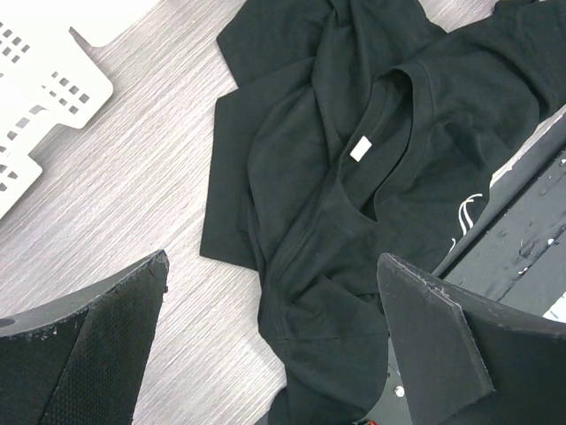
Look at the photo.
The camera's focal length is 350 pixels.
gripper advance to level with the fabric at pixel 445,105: 26.5 cm
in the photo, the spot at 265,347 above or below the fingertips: below
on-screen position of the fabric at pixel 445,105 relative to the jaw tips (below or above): above
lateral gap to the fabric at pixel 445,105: right 19.1 cm
